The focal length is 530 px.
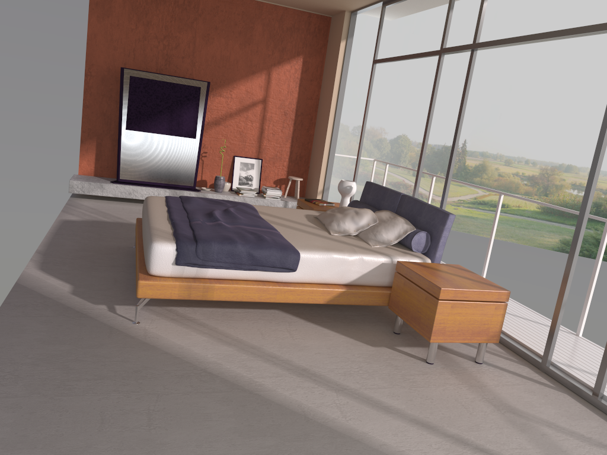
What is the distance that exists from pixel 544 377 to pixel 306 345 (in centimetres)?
169

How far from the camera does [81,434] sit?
234cm

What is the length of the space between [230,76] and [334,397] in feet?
20.0

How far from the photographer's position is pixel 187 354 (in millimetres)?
3231

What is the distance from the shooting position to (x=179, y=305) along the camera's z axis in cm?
400

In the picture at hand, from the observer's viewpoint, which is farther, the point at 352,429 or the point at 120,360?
the point at 120,360

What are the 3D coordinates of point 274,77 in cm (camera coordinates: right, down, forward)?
(-45, -232, 816)

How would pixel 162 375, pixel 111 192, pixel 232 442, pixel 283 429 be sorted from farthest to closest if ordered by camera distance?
pixel 111 192 → pixel 162 375 → pixel 283 429 → pixel 232 442

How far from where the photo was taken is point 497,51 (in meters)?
22.4

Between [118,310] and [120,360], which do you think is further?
[118,310]

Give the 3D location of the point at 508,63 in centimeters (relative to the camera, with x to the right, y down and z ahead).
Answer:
(871, -695, 2229)

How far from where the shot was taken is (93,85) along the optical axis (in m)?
7.43

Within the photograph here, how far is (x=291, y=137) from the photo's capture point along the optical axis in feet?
27.7

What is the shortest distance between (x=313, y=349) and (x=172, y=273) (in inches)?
43.5

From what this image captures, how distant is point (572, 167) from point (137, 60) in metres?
19.8

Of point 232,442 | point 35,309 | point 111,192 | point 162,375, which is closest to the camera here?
point 232,442

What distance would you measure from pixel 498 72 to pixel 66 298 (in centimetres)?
2238

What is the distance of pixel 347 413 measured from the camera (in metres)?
2.84

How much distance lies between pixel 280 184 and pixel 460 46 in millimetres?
4150

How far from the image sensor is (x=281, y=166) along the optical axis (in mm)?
8513

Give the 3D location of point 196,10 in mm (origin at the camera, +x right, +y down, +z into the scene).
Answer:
(-1547, -3133, 7602)

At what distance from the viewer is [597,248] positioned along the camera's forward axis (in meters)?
21.9
